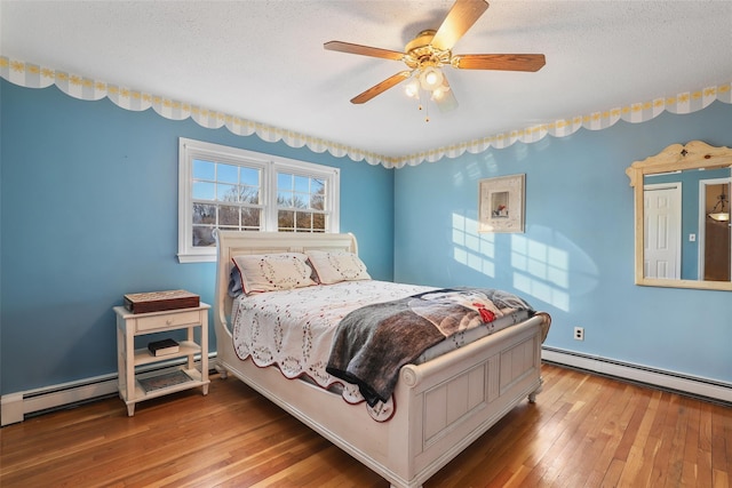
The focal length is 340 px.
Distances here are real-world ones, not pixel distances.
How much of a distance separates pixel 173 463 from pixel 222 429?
365mm

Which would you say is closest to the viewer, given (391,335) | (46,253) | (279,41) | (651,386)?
(391,335)

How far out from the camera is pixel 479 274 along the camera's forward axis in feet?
12.8

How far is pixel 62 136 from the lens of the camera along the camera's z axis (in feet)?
7.88

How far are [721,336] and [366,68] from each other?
330 cm

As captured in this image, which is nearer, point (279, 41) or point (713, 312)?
point (279, 41)

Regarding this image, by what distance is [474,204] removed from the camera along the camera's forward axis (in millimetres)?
3957

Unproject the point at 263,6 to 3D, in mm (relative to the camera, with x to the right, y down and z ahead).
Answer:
(-510, -1186, 1688)

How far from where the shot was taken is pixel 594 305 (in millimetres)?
3135

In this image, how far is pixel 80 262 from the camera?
2.47 m

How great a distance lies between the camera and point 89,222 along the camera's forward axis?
251 centimetres

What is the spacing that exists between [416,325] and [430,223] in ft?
9.56

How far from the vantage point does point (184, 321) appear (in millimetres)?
2523

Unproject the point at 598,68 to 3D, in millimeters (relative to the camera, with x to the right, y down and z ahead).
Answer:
(1560, -1181, 2271)

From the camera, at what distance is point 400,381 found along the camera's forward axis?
1.48 meters

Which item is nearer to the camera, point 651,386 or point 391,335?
point 391,335

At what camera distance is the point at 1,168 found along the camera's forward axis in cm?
219

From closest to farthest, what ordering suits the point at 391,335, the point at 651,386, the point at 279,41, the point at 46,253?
the point at 391,335 < the point at 279,41 < the point at 46,253 < the point at 651,386

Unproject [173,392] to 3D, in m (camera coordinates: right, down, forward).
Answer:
(-1.43, 1.10, 2.51)

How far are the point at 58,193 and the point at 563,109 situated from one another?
405 cm

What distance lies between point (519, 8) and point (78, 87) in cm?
295

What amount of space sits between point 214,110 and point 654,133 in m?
3.81

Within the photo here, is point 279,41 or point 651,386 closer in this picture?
point 279,41
